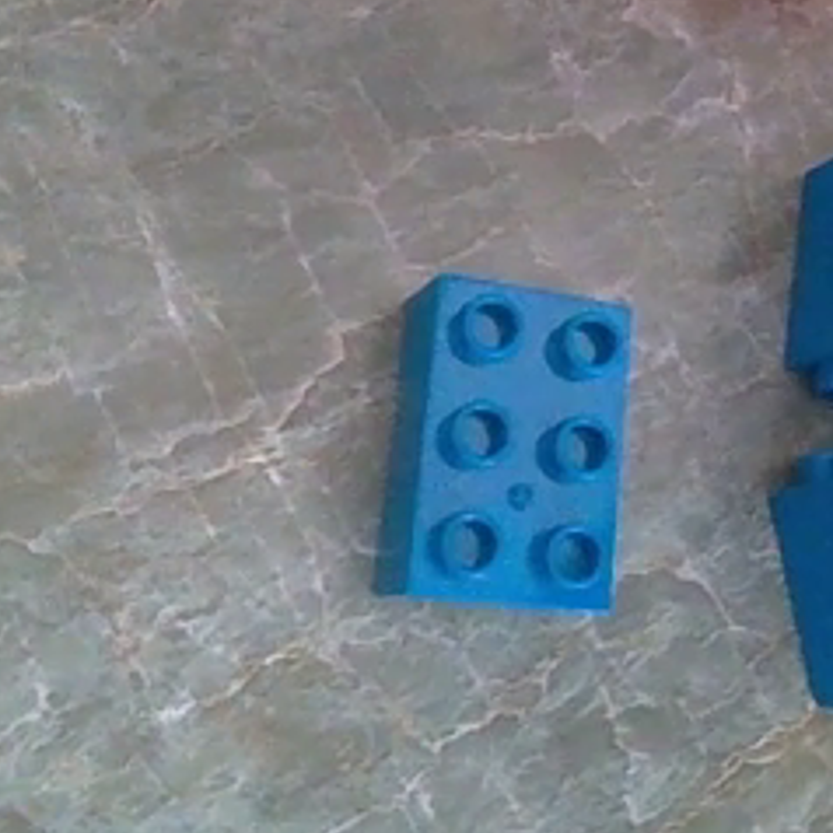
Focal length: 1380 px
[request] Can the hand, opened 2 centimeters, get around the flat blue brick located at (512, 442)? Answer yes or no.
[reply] no
